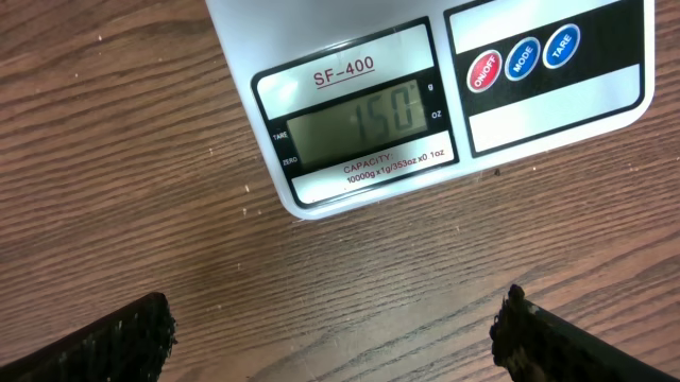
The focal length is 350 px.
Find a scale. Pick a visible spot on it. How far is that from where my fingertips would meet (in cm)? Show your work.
Where the fingertips would meet: at (338, 314), depth: about 9.5 cm
Scale: at (405, 93), depth: about 13.0 cm
Forward = object depth - fingertip depth = 13.0 - 9.5 = 3.5 cm
Right of the fingertips: about 2.5 cm
Down from the fingertips: about -7.1 cm
Straight-line distance = sqrt(forward^2 + right^2 + down^2) = sqrt(3.5^2 + 2.5^2 + (-7.1)^2) = 8.3 cm
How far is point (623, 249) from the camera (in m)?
0.161
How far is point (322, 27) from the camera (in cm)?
12.2
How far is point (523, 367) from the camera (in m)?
0.088
